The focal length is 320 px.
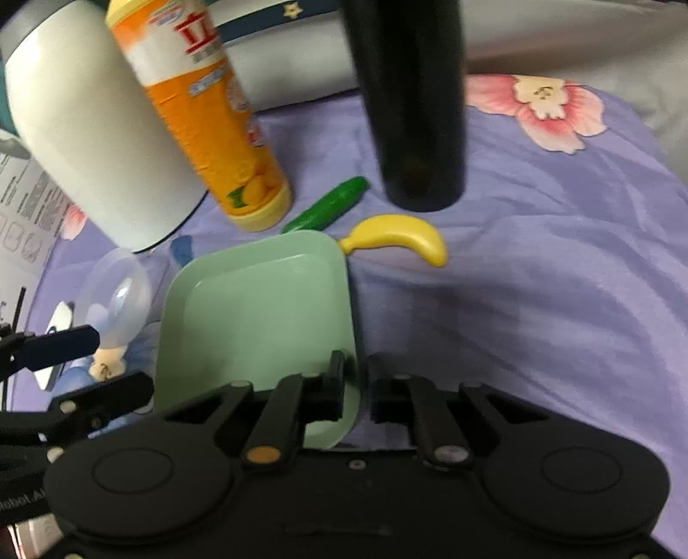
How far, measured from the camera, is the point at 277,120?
1.015 ft

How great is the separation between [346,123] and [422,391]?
0.279 meters

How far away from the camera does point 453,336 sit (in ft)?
0.553

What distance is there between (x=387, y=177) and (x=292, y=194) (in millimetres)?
83

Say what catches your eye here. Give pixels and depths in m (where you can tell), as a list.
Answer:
- square pale green plate (258,310): 0.194 m
- small clear bowl (116,293)
- toy cucumber (331,207): 0.222 m

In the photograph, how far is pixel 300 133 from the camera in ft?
0.961

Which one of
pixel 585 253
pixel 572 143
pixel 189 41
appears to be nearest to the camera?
pixel 189 41

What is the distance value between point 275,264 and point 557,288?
0.181m

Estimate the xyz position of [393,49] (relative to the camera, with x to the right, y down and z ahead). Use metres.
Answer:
(0.019, -0.116, 0.126)

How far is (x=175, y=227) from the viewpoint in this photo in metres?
0.273

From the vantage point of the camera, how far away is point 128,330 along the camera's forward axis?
21.5 cm

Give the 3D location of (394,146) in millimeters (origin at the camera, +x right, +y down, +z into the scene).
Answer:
(24, -85, 183)

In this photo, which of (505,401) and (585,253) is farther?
(585,253)

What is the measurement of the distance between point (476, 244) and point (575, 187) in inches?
4.36

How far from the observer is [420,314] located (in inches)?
7.04

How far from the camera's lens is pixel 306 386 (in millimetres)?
97

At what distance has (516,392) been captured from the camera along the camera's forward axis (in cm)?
14.6

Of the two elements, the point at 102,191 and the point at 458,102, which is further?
the point at 102,191
